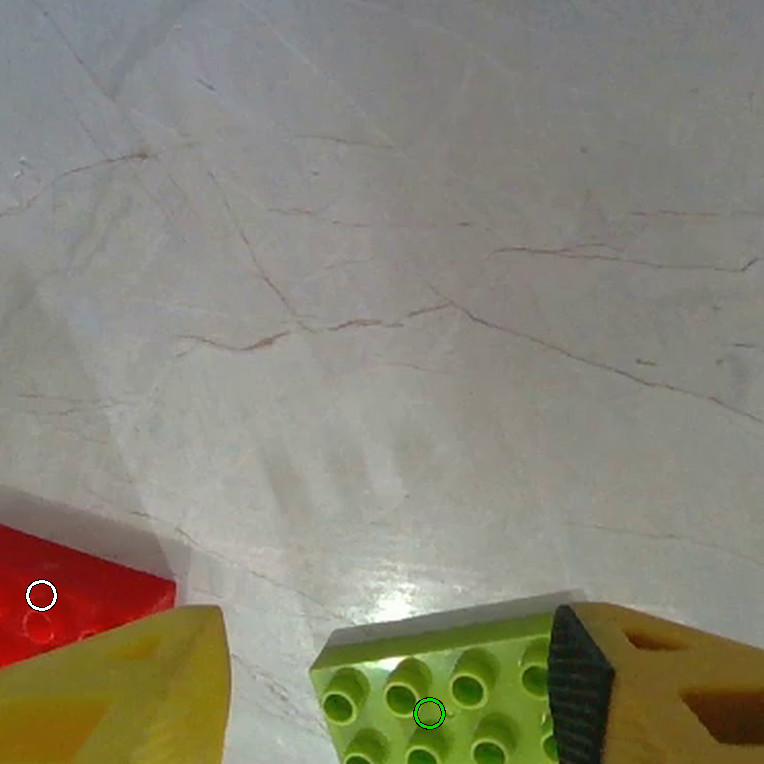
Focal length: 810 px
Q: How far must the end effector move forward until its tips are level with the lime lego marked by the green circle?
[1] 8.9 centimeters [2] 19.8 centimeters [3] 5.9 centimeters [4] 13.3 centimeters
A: 3
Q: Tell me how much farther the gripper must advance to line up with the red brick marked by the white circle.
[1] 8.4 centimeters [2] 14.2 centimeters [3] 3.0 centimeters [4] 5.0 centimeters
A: 1
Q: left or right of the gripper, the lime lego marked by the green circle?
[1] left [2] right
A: 2
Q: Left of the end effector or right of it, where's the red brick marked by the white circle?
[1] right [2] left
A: 2
